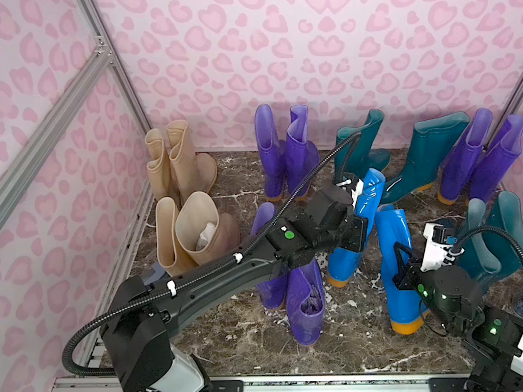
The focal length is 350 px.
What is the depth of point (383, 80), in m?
1.073
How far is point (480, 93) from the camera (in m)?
1.105
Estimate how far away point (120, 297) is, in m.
0.440
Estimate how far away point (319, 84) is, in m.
1.088
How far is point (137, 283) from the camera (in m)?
0.446
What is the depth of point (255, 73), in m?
1.049
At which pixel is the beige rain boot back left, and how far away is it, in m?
(154, 139), 0.901 m
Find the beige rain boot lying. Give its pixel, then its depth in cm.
(165, 205), 77.7 cm
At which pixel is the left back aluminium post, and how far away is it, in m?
(133, 124), 1.134 m
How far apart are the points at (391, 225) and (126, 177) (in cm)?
82.7
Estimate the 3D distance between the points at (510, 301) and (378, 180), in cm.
46.4
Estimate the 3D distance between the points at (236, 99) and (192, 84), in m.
0.139
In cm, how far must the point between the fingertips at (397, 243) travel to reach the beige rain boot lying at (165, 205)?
51.9
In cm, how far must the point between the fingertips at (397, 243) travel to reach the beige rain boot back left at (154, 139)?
65.4
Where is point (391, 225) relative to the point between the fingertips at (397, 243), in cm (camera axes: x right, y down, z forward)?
-1.5, -4.1, -1.3
